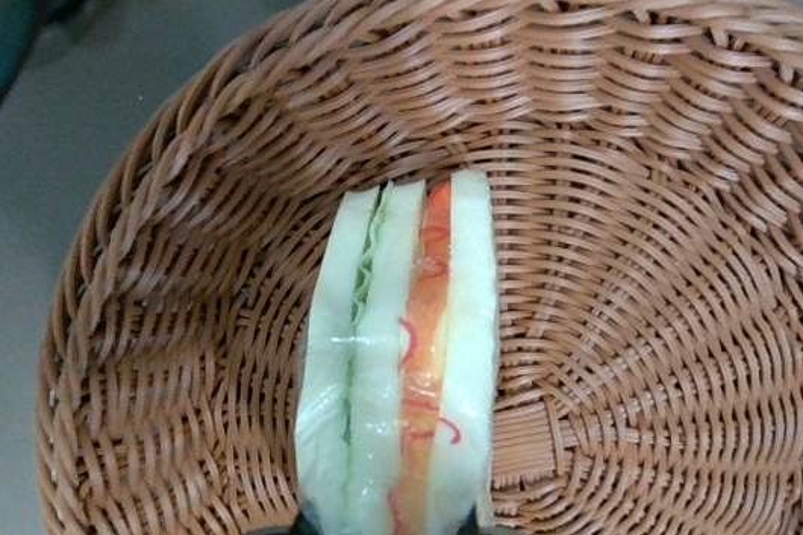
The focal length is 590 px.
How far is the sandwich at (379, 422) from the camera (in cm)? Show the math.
Real span ≈ 4.6 cm
Edge pixels: (297, 417), (492, 431)
Apparent span = √((492 − 297)² + (431 − 417)²) = 196 px
Distance = focal length × real span ÷ apparent span = 590 × 4.6 ÷ 196 = 13.8 cm
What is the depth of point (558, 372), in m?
0.20
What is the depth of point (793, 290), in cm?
20.0
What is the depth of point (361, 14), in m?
0.15
